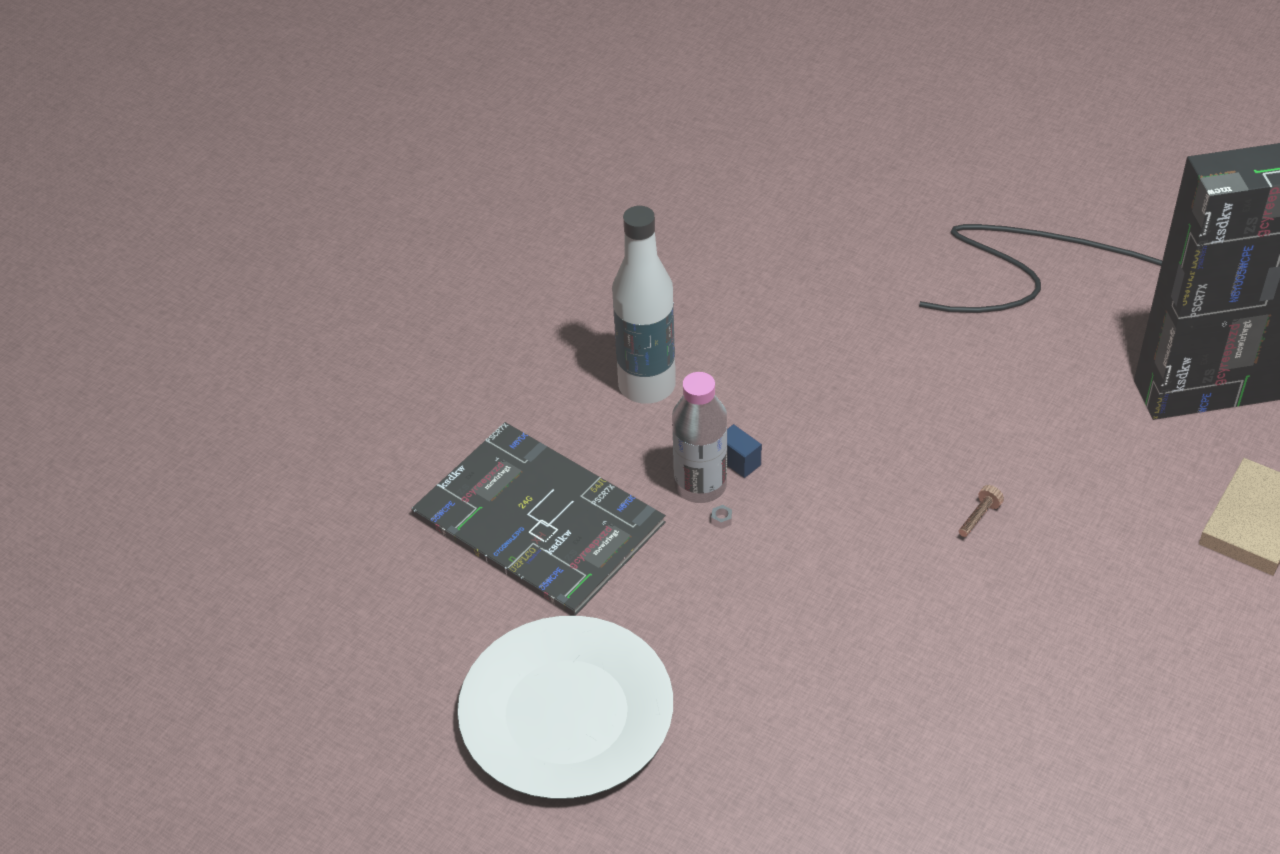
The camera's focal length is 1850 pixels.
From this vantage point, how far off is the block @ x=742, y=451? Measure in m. The block @ x=742, y=451 sits about 1.8 metres away.
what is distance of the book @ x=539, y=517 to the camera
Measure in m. The book @ x=539, y=517 sits about 1.8 metres away.
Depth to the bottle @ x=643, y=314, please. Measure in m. Around 1.8 metres.
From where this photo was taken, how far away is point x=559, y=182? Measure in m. Its depth is about 2.1 metres.
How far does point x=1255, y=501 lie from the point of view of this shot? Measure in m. It's 1.8 metres away.
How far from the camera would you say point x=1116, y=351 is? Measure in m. Approximately 1.9 metres.
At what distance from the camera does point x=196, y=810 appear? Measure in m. I'd estimate 1.6 metres.
